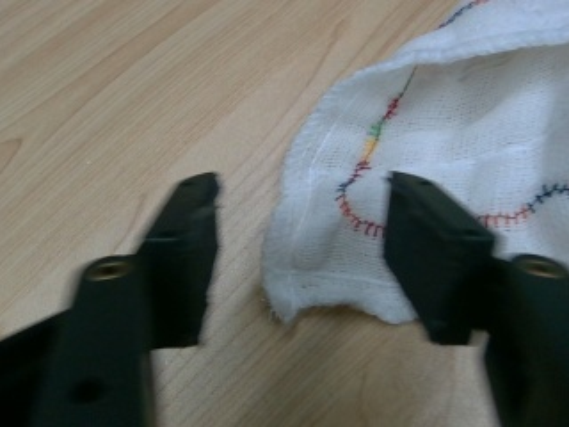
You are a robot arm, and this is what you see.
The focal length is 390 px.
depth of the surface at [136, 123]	6.1 inches
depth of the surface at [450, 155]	5.0 inches
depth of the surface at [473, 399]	4.2 inches
